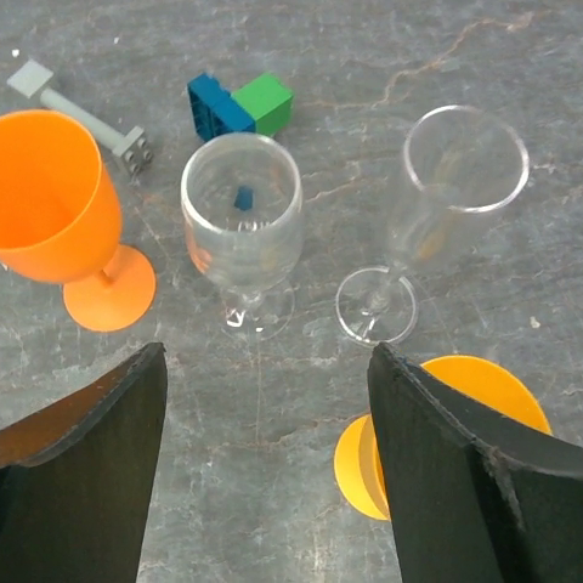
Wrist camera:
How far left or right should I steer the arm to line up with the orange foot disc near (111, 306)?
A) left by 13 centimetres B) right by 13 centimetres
A
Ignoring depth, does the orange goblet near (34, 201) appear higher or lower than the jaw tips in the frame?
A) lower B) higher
B
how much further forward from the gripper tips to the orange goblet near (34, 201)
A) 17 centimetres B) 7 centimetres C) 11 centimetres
A
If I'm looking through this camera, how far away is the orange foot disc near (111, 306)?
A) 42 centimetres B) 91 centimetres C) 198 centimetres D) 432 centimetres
A
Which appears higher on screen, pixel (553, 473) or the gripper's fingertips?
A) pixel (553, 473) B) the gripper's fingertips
B
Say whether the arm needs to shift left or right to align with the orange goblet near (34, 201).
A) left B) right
A
